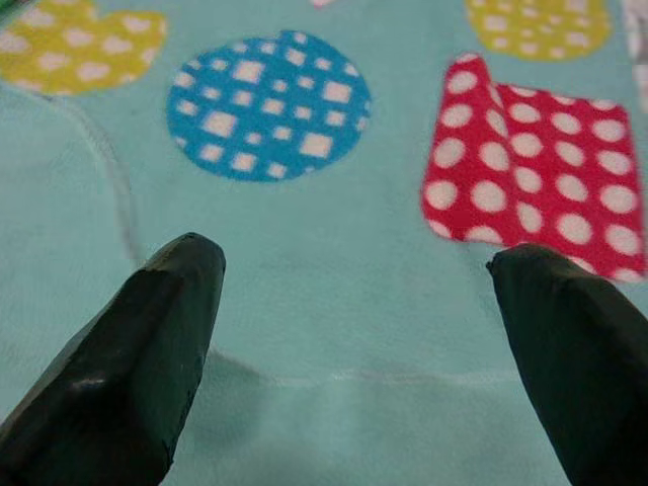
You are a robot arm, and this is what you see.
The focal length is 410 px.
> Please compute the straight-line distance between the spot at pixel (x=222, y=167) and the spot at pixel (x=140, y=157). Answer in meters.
I'd say 0.049 m.
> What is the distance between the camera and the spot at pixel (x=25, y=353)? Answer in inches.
7.0 in, roughly.
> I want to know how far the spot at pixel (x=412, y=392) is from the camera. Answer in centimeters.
Somewhere near 18.0 cm.
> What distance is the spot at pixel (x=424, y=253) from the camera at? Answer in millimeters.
Depth: 218 mm.
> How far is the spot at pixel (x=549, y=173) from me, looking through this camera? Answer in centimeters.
Estimated at 25.6 cm.
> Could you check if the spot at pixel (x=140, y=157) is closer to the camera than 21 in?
yes
